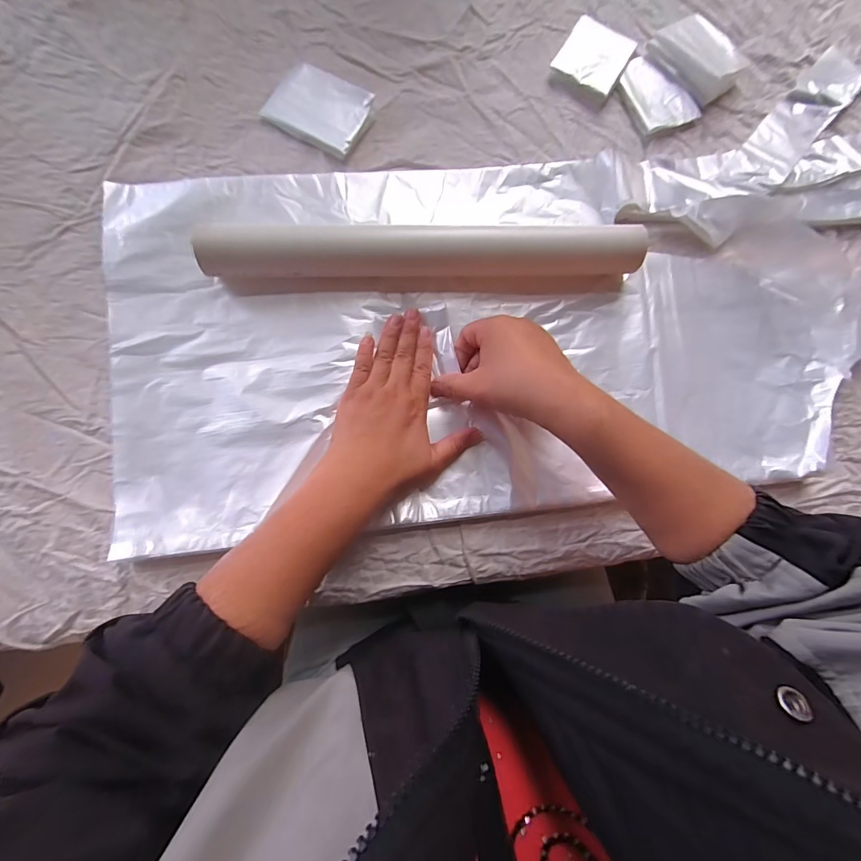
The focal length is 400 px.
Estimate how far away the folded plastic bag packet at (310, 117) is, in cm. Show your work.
Opposite edges: (276, 86), (365, 129)
True size: about 9.1 cm
Size in pixels = sqrt((365 - 276)^2 + (129 - 86)^2) = 99 px
Distance from the camera = focal length * true size / size in pixels = 400 * 9.1 / 99 = 36.8 cm
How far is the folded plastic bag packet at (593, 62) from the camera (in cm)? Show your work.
Opposite edges: (565, 40), (622, 71)
True size: about 6.5 cm
Size in pixels = sqrt((622 - 565)^2 + (71 - 40)^2) = 65 px
Distance from the camera = focal length * true size / size in pixels = 400 * 6.5 / 65 = 40.0 cm
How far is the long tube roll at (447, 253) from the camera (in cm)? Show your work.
Opposite edges: (192, 250), (646, 250)
True size: about 38.2 cm
Size in pixels = 646 - 192 = 454 px
Distance from the camera = focal length * true size / size in pixels = 400 * 38.2 / 454 = 33.7 cm
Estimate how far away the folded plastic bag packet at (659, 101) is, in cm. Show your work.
Opposite edges: (634, 57), (674, 128)
True size: about 8.2 cm
Size in pixels = sqrt((674 - 634)^2 + (128 - 57)^2) = 81 px
Distance from the camera = focal length * true size / size in pixels = 400 * 8.2 / 81 = 40.5 cm
